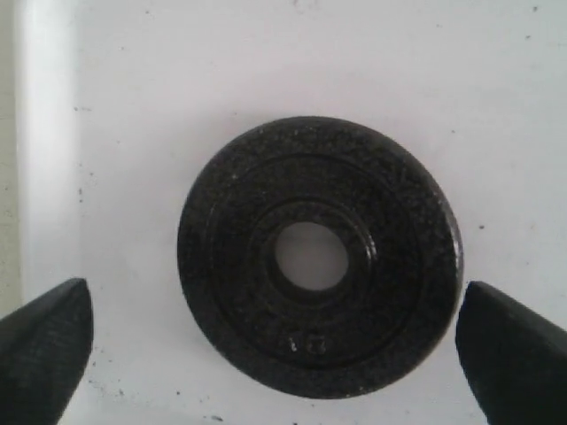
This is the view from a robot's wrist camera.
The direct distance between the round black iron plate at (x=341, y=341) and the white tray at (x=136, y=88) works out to 0.111m.
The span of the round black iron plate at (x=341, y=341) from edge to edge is 0.088m.
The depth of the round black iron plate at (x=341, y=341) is 0.135m.
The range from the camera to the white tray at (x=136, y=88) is 0.157m.
